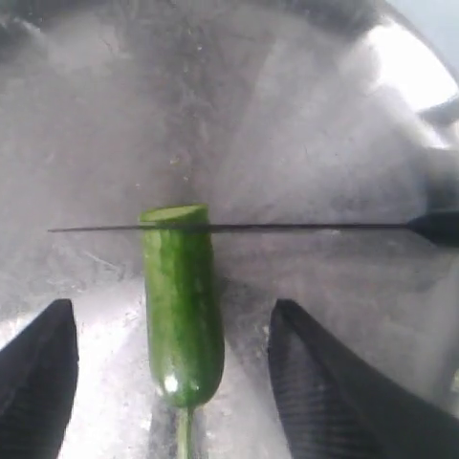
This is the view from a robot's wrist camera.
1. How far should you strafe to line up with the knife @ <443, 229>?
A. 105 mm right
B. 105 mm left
A.
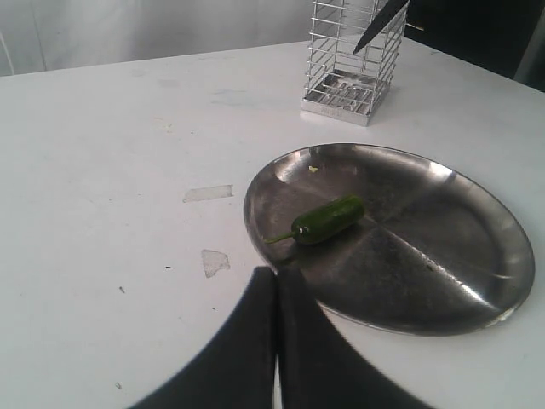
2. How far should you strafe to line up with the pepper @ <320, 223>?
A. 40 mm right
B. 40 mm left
A.
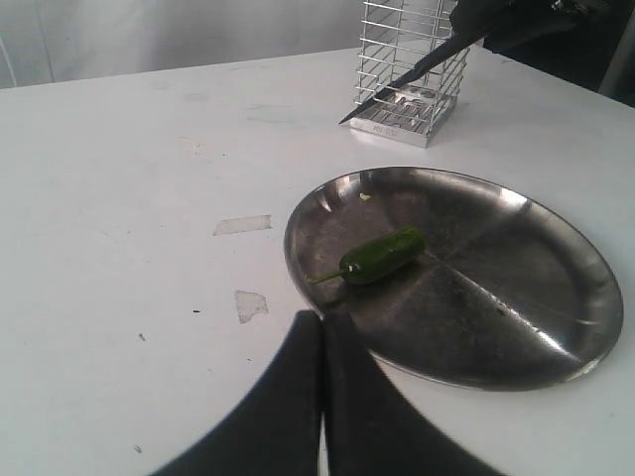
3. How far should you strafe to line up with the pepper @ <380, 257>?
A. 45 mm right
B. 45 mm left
A.
